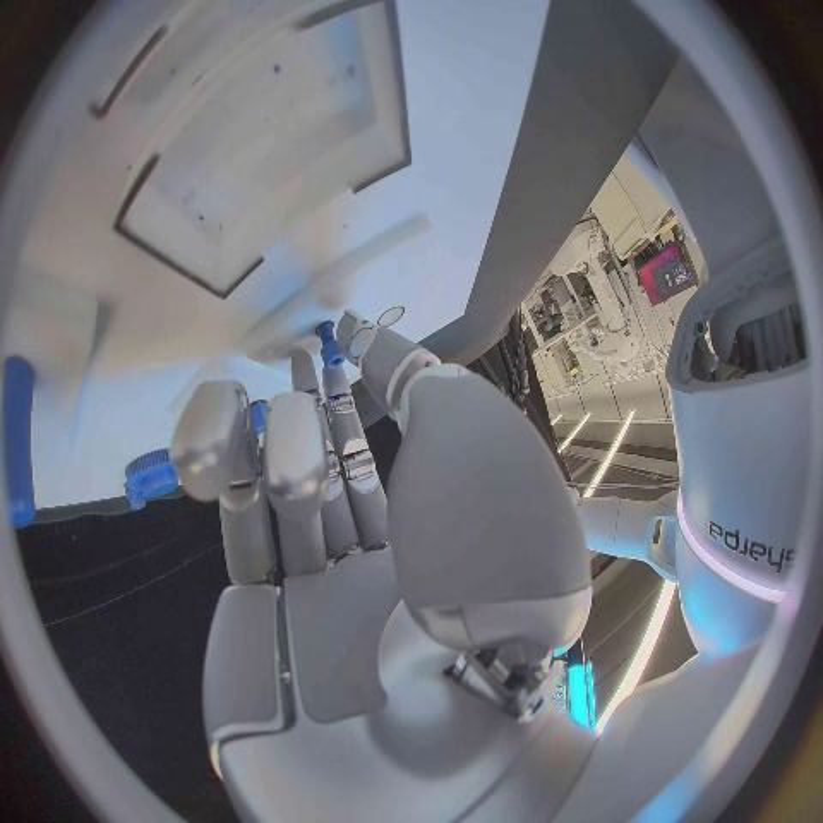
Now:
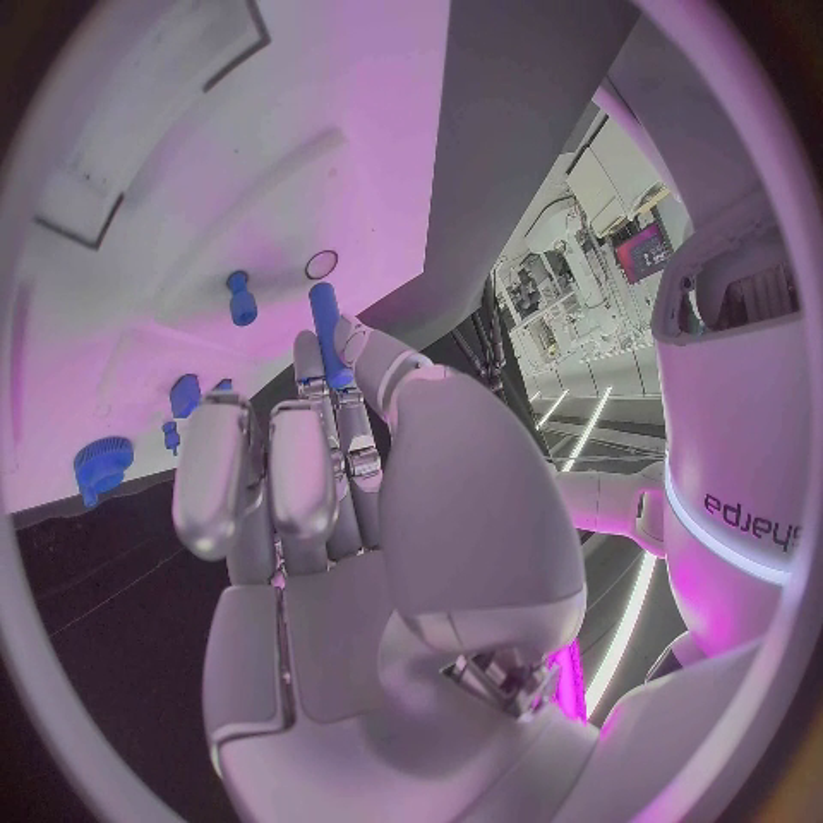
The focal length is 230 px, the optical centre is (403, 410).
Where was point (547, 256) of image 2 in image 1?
[570, 278]
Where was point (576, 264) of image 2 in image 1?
[599, 286]
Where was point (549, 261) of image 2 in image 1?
[572, 282]
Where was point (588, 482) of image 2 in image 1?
[608, 507]
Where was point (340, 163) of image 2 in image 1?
[419, 242]
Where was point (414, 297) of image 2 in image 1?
[452, 334]
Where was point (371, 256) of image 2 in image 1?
[427, 307]
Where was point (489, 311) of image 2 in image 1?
[515, 338]
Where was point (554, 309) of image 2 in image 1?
[577, 331]
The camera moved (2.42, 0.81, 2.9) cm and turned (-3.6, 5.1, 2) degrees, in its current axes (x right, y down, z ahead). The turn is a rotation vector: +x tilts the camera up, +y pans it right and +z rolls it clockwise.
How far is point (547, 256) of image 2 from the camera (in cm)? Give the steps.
Same point in image 1: (570, 278)
Lens distortion: too large to triangulate
Estimated depth: about 242.4 cm
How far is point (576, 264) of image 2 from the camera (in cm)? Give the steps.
Same point in image 1: (599, 286)
Lens distortion: too large to triangulate
Estimated depth: about 179.6 cm
